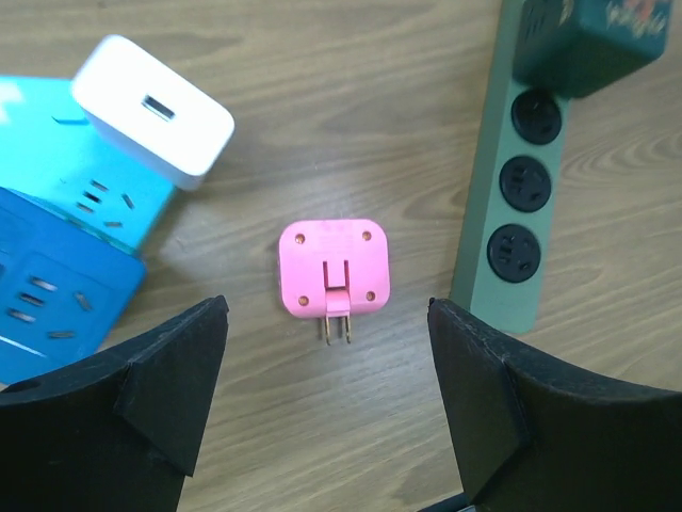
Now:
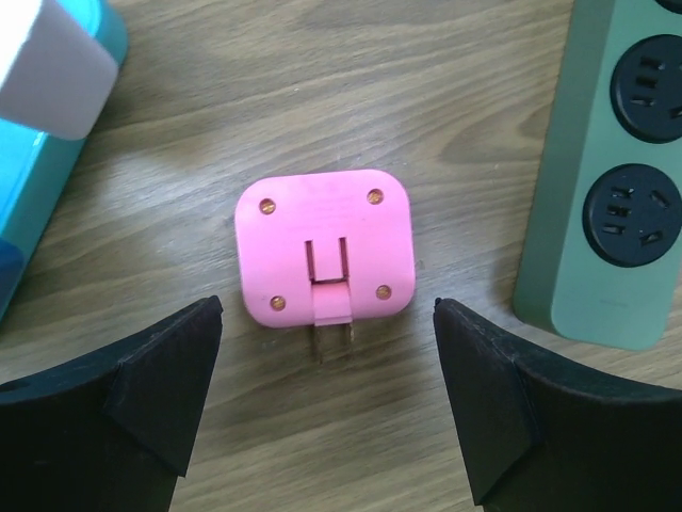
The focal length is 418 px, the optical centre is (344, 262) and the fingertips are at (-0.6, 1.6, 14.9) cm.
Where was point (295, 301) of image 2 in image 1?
[315, 300]
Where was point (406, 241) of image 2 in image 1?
[384, 265]
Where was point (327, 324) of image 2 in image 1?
[334, 316]
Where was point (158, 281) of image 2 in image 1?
[217, 286]
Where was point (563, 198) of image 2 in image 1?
[476, 242]
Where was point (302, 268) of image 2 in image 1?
[320, 278]
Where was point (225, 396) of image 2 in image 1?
[258, 369]
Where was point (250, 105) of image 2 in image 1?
[287, 175]
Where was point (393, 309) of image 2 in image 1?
[376, 308]
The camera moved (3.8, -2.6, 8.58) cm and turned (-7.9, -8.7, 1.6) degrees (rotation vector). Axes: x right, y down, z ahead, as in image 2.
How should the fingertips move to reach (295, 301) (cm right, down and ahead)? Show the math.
Match in image 1: (315, 300)
Lens distortion: small
With the camera's turn undone = (315, 300) rotated by (7.9, 8.7, -1.6) degrees = (379, 242)
Shift in x = 379 - 295 = 84 px
Pixels from centre = 379 - 344 = 35 px
Depth = (focal length * move right - pixels from centre * move ahead) / shift = (418 * 3.8 - 35 * 8.58) / 84 = (1588.4 - 300.3) / 84 = 1288.1 / 84 = 15.3 cm
Right of the camera = (x - centre x) * depth / focal length = (295 - 344) * 15.3 / 418 = -1.8 cm
Down from the camera = (y - centre y) * depth / focal length = (301 - 262) * 15.3 / 418 = 1.4 cm
Offset = (right, down, depth) - fingertips = (-1.8, 1.4, 15.3) - (-0.6, 1.6, 14.9) = (-1.2, -0.2, 0.4) cm
Between the fingers? yes
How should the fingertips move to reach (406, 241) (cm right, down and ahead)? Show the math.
Match in image 1: (384, 265)
Lens distortion: small
With the camera's turn undone = (384, 265) rotated by (7.9, 8.7, -1.6) degrees = (450, 204)
Shift in x = 450 - 406 = 44 px
Pixels from centre = 450 - 344 = 106 px
Depth = (focal length * move right - pixels from centre * move ahead) / shift = (418 * 3.8 - 106 * 8.58) / 44 = (1588.4 - 909.48) / 44 = 678.92 / 44 = 15.4 cm
Right of the camera = (x - centre x) * depth / focal length = (406 - 344) * 15.4 / 418 = 2.3 cm
Down from the camera = (y - centre y) * depth / focal length = (241 - 262) * 15.4 / 418 = -0.8 cm
Offset = (right, down, depth) - fingertips = (2.3, -0.8, 15.4) - (-0.6, 1.6, 14.9) = (2.9, -2.4, 0.5) cm
Between the fingers? no
